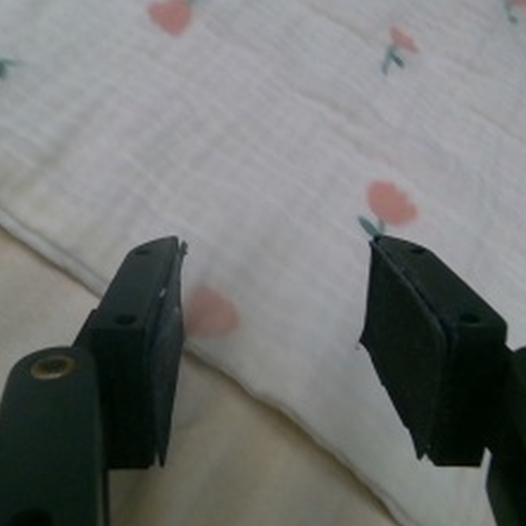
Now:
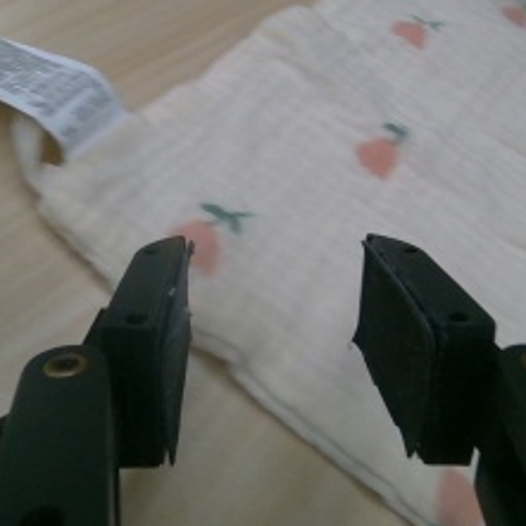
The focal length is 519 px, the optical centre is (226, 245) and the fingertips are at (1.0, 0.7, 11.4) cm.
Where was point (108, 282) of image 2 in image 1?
out of view
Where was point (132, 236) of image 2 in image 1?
out of view
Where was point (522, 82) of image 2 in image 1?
out of view
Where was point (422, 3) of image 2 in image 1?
out of view
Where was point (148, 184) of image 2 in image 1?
out of view
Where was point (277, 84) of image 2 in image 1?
out of view
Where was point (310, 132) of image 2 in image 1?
out of view
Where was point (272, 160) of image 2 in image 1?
[56, 16]
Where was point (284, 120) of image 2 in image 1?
out of view
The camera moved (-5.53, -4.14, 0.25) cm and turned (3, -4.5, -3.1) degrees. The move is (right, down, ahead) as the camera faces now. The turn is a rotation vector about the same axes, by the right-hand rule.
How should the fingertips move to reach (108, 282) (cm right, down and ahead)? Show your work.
In image 1: out of view, so can't triangulate
Depth by eye ≈ 14.3 cm
Right of the camera = (x − centre x) × depth ÷ focal length = (108 − 226) × 14.3 ÷ 519 = -3.3 cm
Down from the camera = (y − centre y) × depth ÷ focal length = (282 − 245) × 14.3 ÷ 519 = 1.0 cm
Offset = (right, down, depth) − fingertips = (-3.3, 1.0, 14.3) − (1.0, 0.7, 11.4) = (-4.3, 0.3, 2.9) cm
Between the fingers? no
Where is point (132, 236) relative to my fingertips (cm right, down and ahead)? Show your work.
In image 1: out of view, so can't triangulate
Depth by eye ≈ 15.1 cm
Right of the camera = (x − centre x) × depth ÷ focal length = (132 − 226) × 15.1 ÷ 519 = -2.7 cm
Down from the camera = (y − centre y) × depth ÷ focal length = (236 − 245) × 15.1 ÷ 519 = -0.3 cm
Offset = (right, down, depth) − fingertips = (-2.7, -0.3, 15.1) − (1.0, 0.7, 11.4) = (-3.7, -1.0, 3.7) cm
Between the fingers? no
